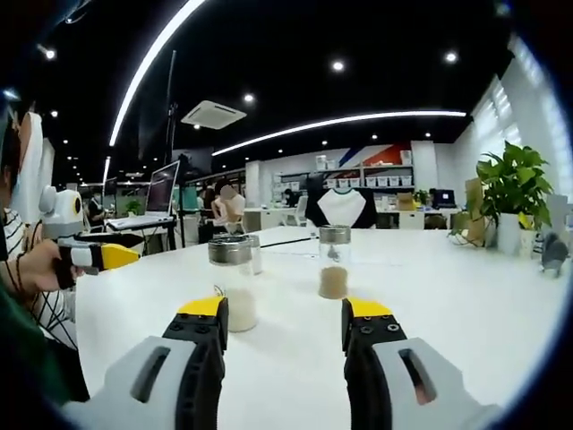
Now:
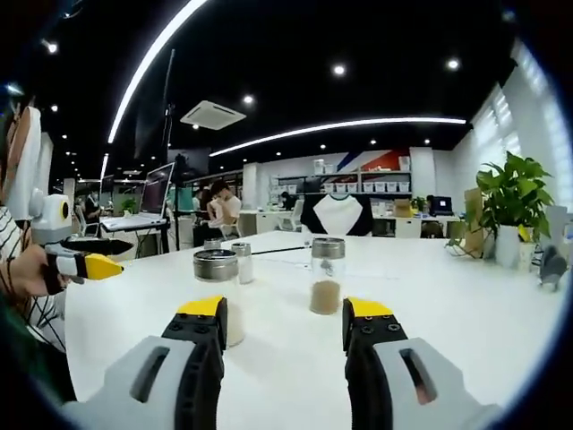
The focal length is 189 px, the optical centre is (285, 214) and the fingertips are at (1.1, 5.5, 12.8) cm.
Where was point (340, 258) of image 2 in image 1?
[347, 243]
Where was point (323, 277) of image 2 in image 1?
[331, 263]
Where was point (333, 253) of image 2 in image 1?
[340, 238]
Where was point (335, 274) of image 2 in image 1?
[342, 260]
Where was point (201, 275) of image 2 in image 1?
[216, 259]
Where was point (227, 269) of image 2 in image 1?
[241, 252]
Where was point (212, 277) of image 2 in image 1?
[227, 260]
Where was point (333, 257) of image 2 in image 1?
[340, 242]
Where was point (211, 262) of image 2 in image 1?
[226, 246]
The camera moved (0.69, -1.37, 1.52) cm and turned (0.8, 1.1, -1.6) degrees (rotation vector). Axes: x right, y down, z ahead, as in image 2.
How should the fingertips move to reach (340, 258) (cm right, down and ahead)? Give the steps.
Match in image 1: (347, 243)
Lens distortion: small
With the camera's turn undone = (347, 243) rotated by (-0.8, -1.1, 1.6) degrees = (342, 247)
Shift in y = 247 − 258 = -11 px
Pixels from centre = 247 − 214 = 33 px
Depth = (focal length × move down − pixels from centre × move ahead) / shift = (189 × (-1.37) − 33 × 1.52) / (-11) = (-258.93 − 50.16) / (-11) = -309.09 / (-11) = 28.1 cm
Right of the camera ≈ 8.7 cm
Down from the camera ≈ 6.8 cm
Offset = (right, down, depth) − fingertips = (8.7, 6.8, 28.1) − (1.1, 5.5, 12.8) = (7.6, 1.3, 15.3) cm
Between the fingers? no
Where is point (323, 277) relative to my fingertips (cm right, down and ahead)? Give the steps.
Match in image 1: (331, 263)
Lens distortion: too large to triangulate
Depth by eye ≈ 27.6 cm
Right of the camera ≈ 5.9 cm
Down from the camera ≈ 9.7 cm
Offset = (right, down, depth) − fingertips = (5.9, 9.7, 27.6) − (1.1, 5.5, 12.8) = (4.8, 4.2, 14.8) cm
Between the fingers? no
